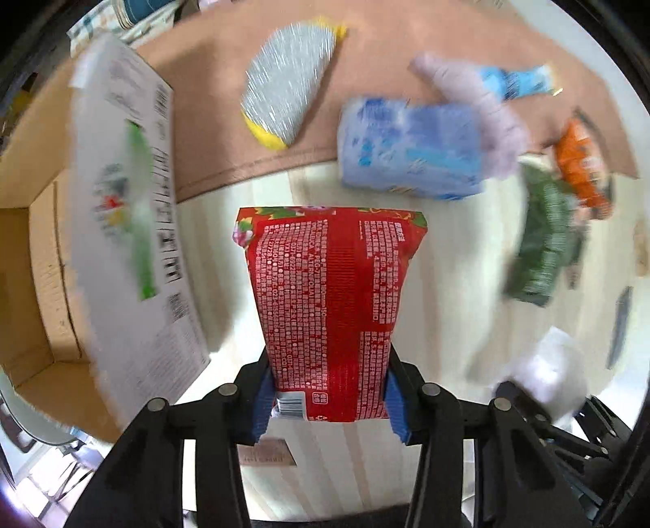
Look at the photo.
1. In terms of distance from the camera, by what margin does the lilac cloth @ (488, 110) exceed the red printed pack @ (329, 301)?
(A) 41 mm
(B) 89 mm
(C) 18 mm
(D) 197 mm
(A)
2. I need to know which is nearer the camera, the pale striped table @ (439, 293) or the point at (360, 252).
(A) the point at (360, 252)
(B) the pale striped table @ (439, 293)
(A)
3. Which of the point at (487, 152) and the point at (282, 332) is at the front, depth-wise?
(A) the point at (282, 332)
(B) the point at (487, 152)
(A)
4. How far is the silver-and-yellow sponge @ (289, 81) from me, looking through this camera?
(A) 215 mm
(B) 131 mm
(B)
5. Which one is deeper in the image, the point at (455, 195) or the point at (349, 381)?
(A) the point at (455, 195)
(B) the point at (349, 381)
(A)
6. Straight-line distance, the pale striped table @ (439, 293) to the point at (283, 289)?
(A) 93 mm
(B) 148 mm
(C) 234 mm
(D) 371 mm
(B)
